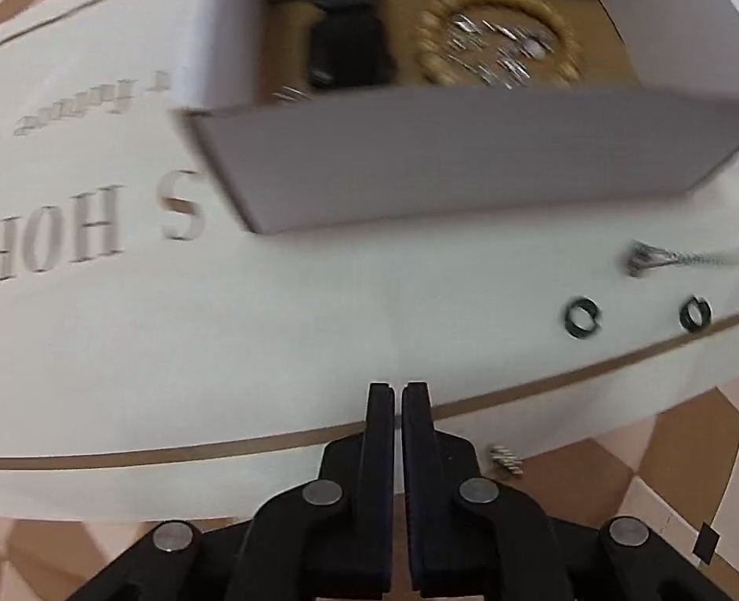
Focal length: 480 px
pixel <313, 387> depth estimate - 5.9 inches
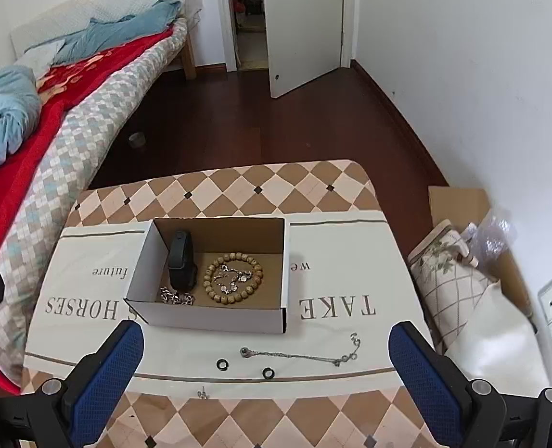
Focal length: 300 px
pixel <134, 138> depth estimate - 54.2 inches
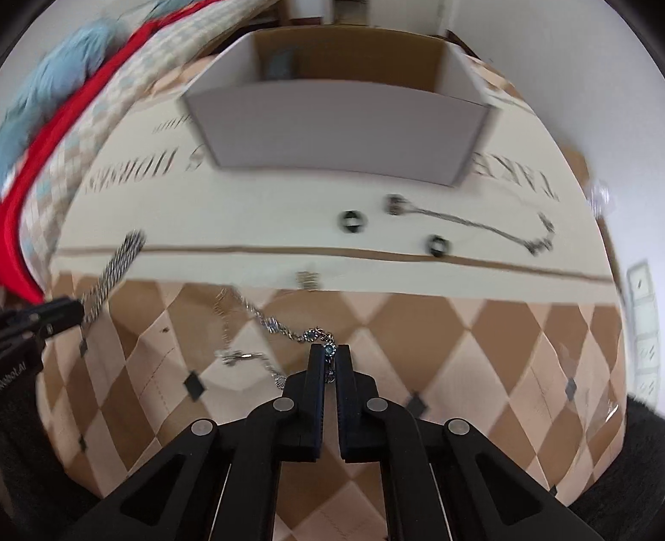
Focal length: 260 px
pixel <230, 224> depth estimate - 6.2 inches
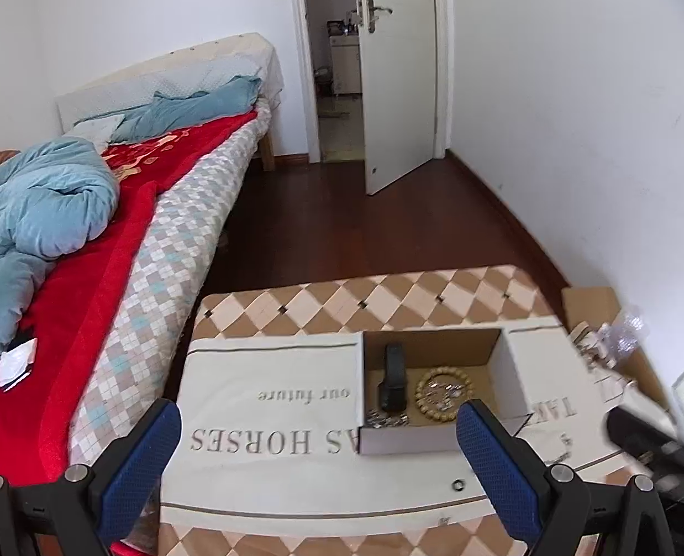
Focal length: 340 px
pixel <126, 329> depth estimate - 17.9 inches
